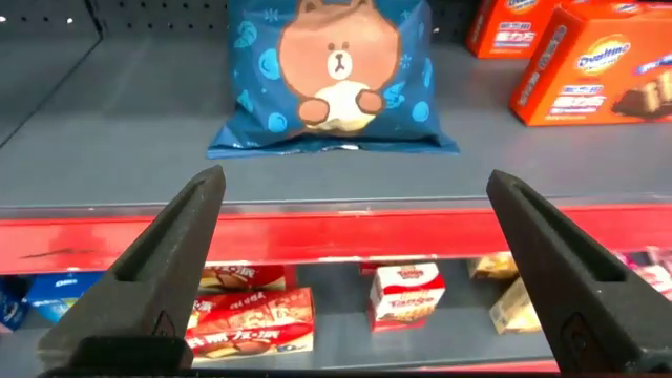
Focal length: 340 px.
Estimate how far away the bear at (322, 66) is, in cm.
24.5
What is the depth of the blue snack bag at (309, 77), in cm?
26.6
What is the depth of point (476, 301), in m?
0.627
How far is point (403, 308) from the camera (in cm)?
53.5
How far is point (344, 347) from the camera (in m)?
0.564
